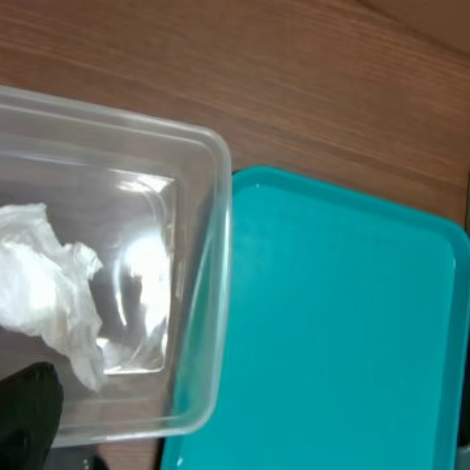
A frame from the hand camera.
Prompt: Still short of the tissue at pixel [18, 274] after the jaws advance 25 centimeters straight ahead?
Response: no

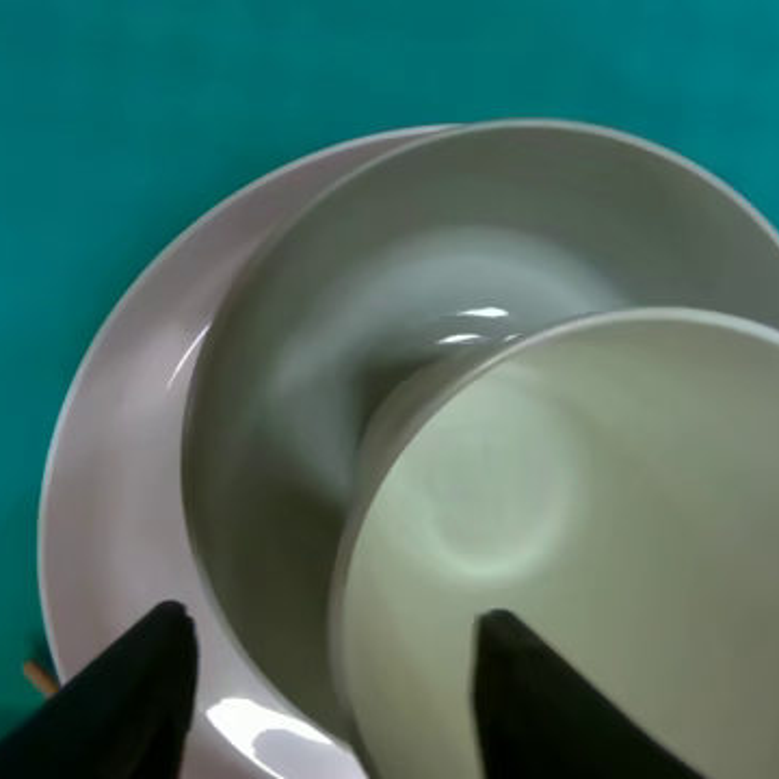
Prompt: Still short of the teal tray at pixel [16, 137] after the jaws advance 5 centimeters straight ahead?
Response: yes

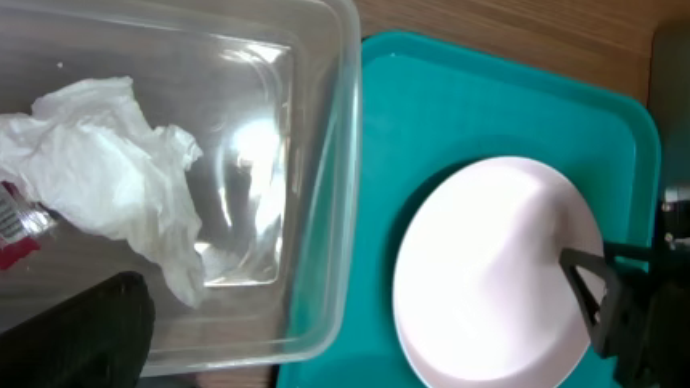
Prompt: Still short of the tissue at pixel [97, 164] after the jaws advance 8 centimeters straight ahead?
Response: yes

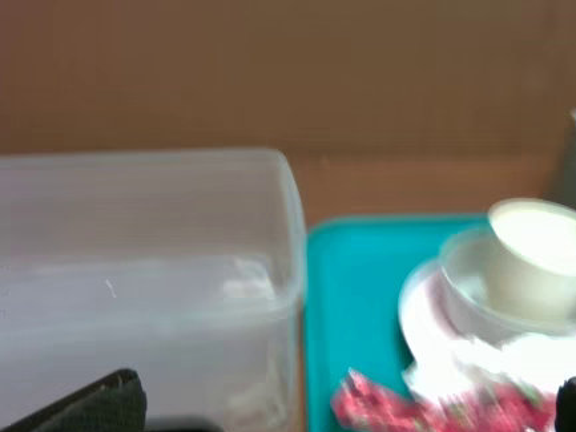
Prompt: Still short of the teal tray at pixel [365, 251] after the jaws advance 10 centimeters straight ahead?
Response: yes

